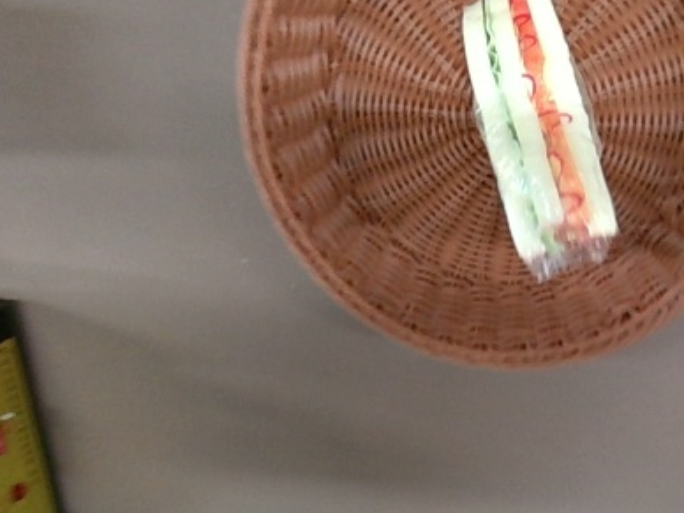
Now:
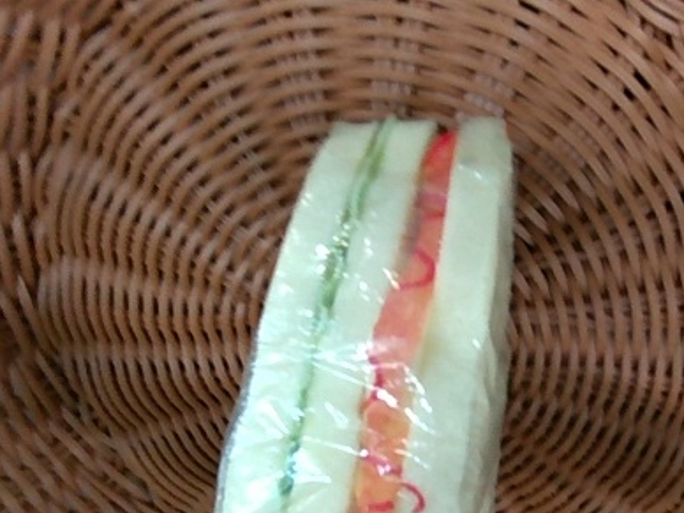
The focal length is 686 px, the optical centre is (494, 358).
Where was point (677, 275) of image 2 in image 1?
[642, 21]
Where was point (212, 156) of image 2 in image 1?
[406, 54]
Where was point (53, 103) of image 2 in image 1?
[329, 59]
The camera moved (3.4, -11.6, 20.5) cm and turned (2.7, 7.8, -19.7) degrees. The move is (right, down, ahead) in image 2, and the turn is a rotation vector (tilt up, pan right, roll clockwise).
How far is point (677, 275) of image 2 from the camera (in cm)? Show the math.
Same point in image 1: (642, 21)
Lens distortion: small
Without the rotation = (642, 21) rotated by (-2.7, -7.8, 19.7) degrees = (640, 119)
Disparity in y = 119 − 275 = -156 px
Pixels from centre = 119 − 358 = -239 px
Depth = (focal length × move down − pixels from centre × move ahead) / disparity = (686 × (-11.6) − (-239) × 20.5) / (-156) = (-7957.6 − (-4899.5)) / (-156) = -3058.1 / (-156) = 19.6 cm
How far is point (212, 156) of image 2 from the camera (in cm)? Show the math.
Same point in image 1: (406, 54)
Lens distortion: small
Without the rotation = (406, 54) rotated by (-2.7, -7.8, 19.7) degrees = (417, 59)
Disparity in x = 417 − 212 = 205 px
Pixels from centre = 417 − 494 = -77 px
Depth = (focal length × move right − pixels from centre × move ahead) / disparity = (686 × 3.4 − (-77) × 20.5) / 205 = (2332.4 − (-1578.5)) / 205 = 3910.9 / 205 = 19.1 cm
